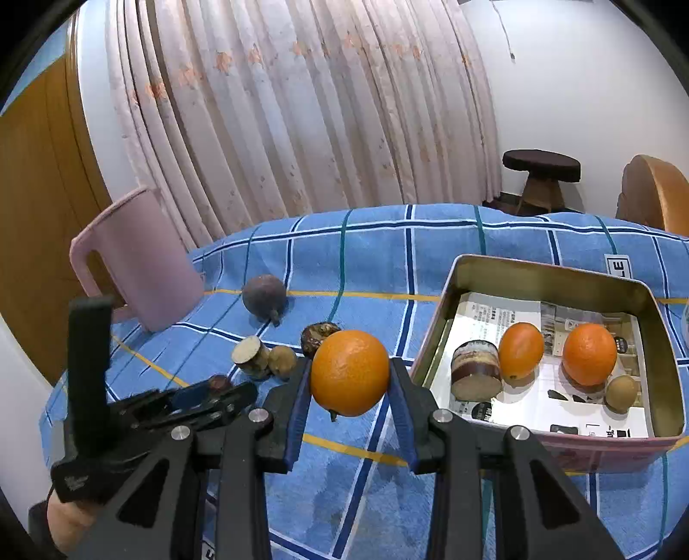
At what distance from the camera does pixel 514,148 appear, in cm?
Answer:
It's roughly 168.6 centimeters from the lens.
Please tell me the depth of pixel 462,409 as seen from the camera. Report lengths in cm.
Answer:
Pixel 462,409 sits about 15.5 centimeters away.
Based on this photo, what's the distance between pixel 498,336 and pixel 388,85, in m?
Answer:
1.403 meters
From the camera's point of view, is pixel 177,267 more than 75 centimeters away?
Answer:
no
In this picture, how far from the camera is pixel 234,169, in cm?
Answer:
Estimated at 86.7 centimeters.
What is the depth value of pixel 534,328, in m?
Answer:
Roughly 0.151 meters.
